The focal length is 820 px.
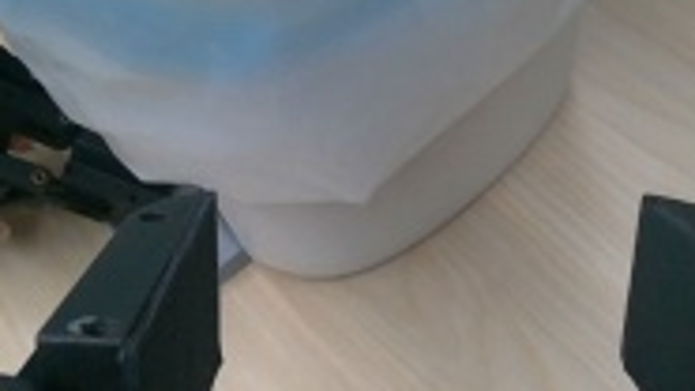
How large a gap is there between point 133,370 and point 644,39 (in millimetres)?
347

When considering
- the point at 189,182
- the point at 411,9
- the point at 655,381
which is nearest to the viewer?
the point at 655,381

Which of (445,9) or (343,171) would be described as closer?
(445,9)

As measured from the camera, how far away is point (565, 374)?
0.946 ft

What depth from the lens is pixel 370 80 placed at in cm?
20.9

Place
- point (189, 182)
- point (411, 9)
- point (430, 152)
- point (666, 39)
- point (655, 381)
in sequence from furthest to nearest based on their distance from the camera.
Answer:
point (666, 39)
point (430, 152)
point (189, 182)
point (411, 9)
point (655, 381)

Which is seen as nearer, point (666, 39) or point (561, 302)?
point (561, 302)

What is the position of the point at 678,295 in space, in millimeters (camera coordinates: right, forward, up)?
(37, 91, -11)

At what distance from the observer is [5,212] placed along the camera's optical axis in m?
0.37

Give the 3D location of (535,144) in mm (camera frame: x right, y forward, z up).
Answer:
(80, 346, 21)

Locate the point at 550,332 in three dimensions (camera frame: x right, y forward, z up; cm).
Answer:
(7.4, 29.8, -5.0)

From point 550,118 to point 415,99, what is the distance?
13.8cm

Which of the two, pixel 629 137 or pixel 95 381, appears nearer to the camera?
pixel 95 381

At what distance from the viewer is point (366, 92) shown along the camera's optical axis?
0.21m

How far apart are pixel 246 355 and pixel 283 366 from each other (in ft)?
0.05

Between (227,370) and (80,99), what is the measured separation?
4.91 inches

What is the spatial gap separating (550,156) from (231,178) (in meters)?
0.16

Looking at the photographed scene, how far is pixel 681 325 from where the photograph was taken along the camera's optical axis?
0.09m

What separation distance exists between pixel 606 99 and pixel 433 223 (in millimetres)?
100

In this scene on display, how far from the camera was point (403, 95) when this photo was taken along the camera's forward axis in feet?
0.72

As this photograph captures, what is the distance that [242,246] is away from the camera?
0.33 m

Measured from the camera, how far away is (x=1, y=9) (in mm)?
218

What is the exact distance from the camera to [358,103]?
0.704 ft
